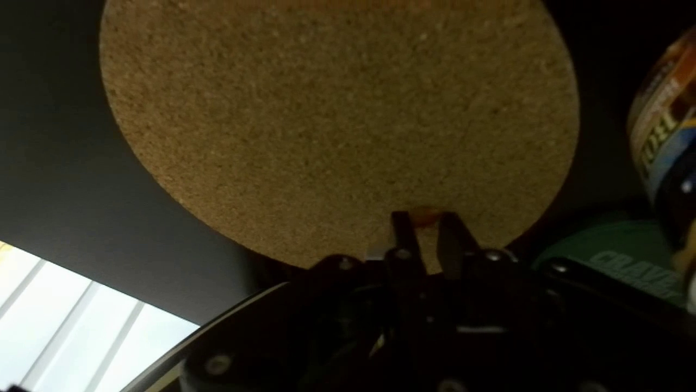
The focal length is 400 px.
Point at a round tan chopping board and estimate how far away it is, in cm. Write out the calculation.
Position in the image: (317, 115)
Edge pixels: (123, 133), (577, 133)
Size in the image = 577 - 123 = 454 px
Real size ≈ 17.5 cm
Depth = focal length · real size / size in the image = 400 · 17.5 / 454 = 15.4 cm
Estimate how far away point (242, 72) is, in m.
0.135
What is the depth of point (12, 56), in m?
0.158
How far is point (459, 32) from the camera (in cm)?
11.2
